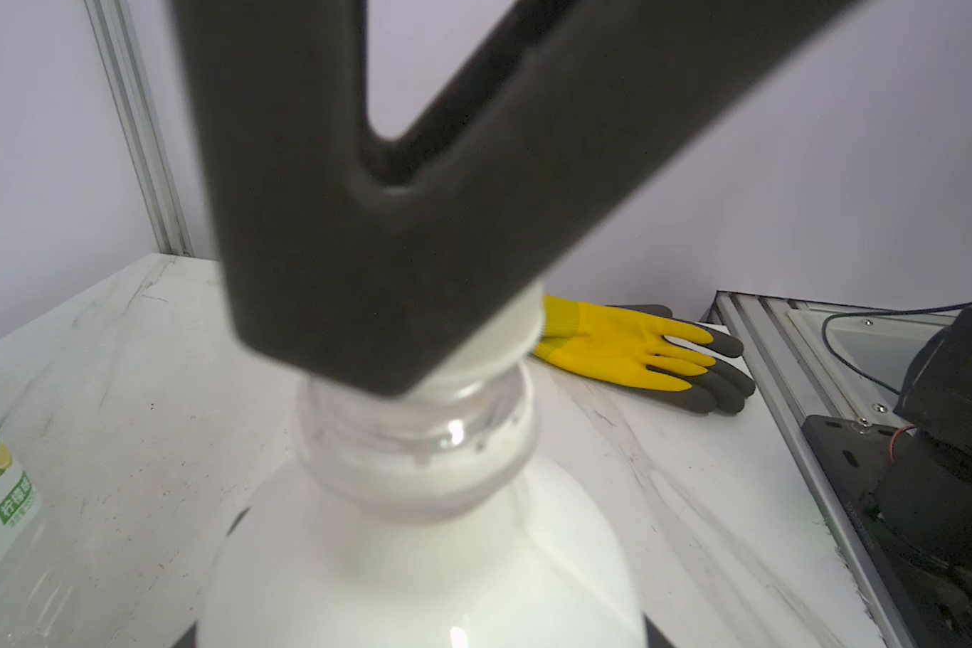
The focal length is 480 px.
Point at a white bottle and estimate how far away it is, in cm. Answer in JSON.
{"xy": [419, 632], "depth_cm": 6.0}
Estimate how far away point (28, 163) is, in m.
0.505
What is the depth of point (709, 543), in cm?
30.0
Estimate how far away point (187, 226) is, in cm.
68.9
